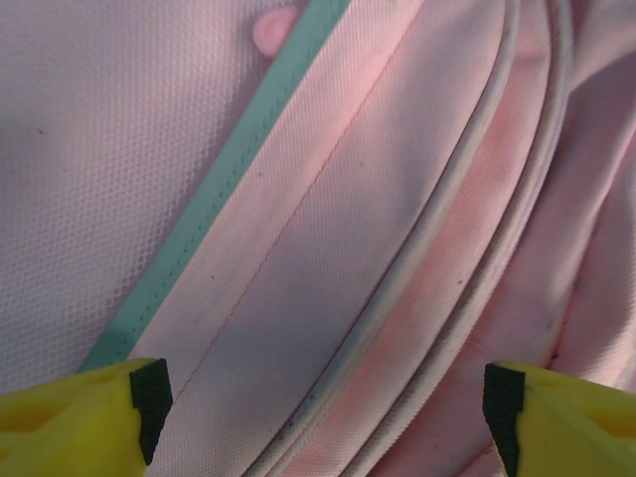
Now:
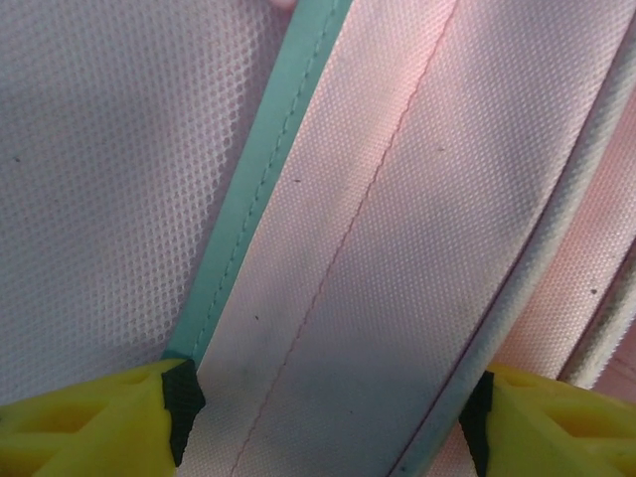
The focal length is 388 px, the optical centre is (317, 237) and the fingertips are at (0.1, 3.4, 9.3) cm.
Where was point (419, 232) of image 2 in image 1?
[342, 220]
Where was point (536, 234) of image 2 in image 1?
[417, 226]
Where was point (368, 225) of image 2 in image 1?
[307, 212]
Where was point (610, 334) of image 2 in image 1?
[468, 312]
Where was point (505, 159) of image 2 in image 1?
[402, 175]
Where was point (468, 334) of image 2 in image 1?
[368, 293]
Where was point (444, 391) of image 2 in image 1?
[349, 335]
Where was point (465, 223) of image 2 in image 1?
[373, 216]
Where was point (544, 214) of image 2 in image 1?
[422, 213]
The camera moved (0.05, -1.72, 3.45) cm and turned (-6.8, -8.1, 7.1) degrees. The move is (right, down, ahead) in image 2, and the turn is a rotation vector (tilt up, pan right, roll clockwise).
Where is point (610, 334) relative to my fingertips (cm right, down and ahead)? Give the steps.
Same point in image 1: (468, 312)
Lens distortion: small
With the camera's turn undone = (468, 312) rotated by (6.8, 8.1, -7.1) degrees = (539, 245)
Parallax in y = 245 - 334 = -89 px
Pixels from centre = 245 - 237 = 8 px
Depth = (focal length * move down - pixels from centre * move ahead) / parallax = (388 * (-1.72) - 8 * 3.45) / (-89) = (-667.36 - 27.6) / (-89) = -694.96 / (-89) = 7.8 cm
Right of the camera = (x - centre x) * depth / focal length = (610 - 317) * 7.8 / 388 = 5.9 cm
Down from the camera = (y - centre y) * depth / focal length = (334 - 237) * 7.8 / 388 = 1.9 cm
From the fingertips = (right, down, depth) - fingertips = (5.9, 1.9, 7.8) - (0.1, 3.4, 9.3) = (5.8, -1.5, -1.5) cm
Between the fingers? no
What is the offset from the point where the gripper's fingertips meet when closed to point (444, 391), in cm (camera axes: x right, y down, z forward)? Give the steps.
Same point in image 1: (349, 335)
Lens distortion: small
With the camera's turn undone = (349, 335) rotated by (6.8, 8.1, -7.1) degrees = (413, 281)
Parallax in y = 281 - 391 = -110 px
Pixels from centre = 281 - 237 = 44 px
Depth = (focal length * move down - pixels from centre * move ahead) / parallax = (388 * (-1.72) - 44 * 3.45) / (-110) = (-667.36 - 151.8) / (-110) = -819.16 / (-110) = 7.4 cm
Right of the camera = (x - centre x) * depth / focal length = (444 - 317) * 7.4 / 388 = 2.4 cm
Down from the camera = (y - centre y) * depth / focal length = (391 - 237) * 7.4 / 388 = 2.9 cm
From the fingertips = (right, down, depth) - fingertips = (2.4, 2.9, 7.4) - (0.1, 3.4, 9.3) = (2.3, -0.5, -1.9) cm
Between the fingers? maybe
